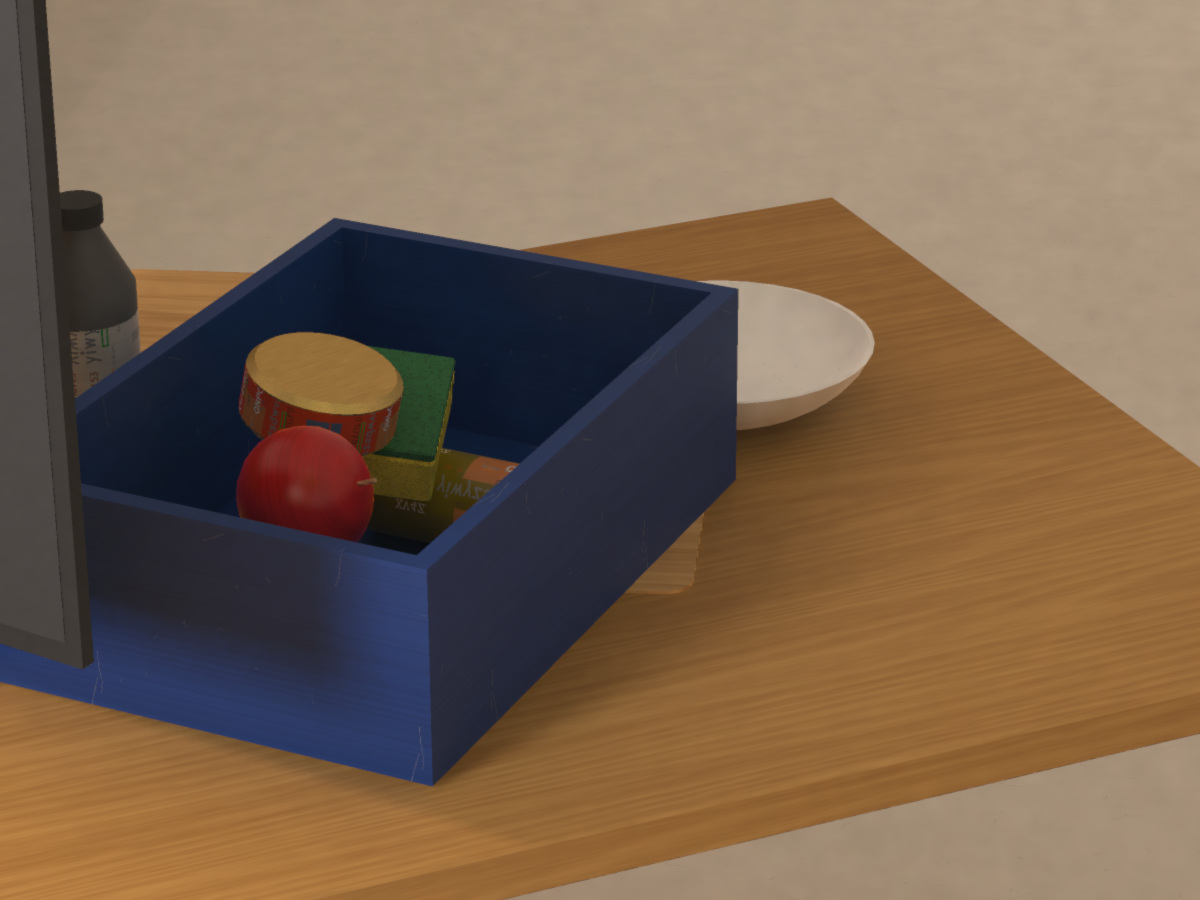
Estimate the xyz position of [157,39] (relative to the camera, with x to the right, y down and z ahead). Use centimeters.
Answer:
(-62.9, -58.4, 510.6)

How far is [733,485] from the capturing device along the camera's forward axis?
2.076m

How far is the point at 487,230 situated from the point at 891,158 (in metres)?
0.573

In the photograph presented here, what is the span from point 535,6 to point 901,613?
3.390m

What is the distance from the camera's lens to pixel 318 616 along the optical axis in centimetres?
175.6

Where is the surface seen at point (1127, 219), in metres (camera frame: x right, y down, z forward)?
(0.657, -0.287, 4.471)

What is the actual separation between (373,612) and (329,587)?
2.5 centimetres

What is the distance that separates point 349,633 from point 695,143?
3018 mm

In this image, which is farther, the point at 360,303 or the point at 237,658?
the point at 360,303

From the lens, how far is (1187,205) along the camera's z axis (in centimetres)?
451.3

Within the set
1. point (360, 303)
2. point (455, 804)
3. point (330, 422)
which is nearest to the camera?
point (455, 804)

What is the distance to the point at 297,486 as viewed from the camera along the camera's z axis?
1798 millimetres

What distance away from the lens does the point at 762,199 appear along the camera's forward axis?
4537 mm

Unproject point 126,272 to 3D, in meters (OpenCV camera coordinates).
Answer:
(-0.269, -0.101, 2.039)

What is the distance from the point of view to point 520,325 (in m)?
2.086

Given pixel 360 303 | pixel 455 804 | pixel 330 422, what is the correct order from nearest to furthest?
1. pixel 455 804
2. pixel 330 422
3. pixel 360 303

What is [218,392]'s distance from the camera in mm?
2012

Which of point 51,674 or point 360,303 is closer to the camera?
point 51,674

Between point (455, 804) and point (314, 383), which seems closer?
point (455, 804)

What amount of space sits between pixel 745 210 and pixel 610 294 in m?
2.467

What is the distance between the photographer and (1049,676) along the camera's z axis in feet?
6.133

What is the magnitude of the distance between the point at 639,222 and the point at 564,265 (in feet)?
7.929

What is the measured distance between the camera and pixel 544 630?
1860mm
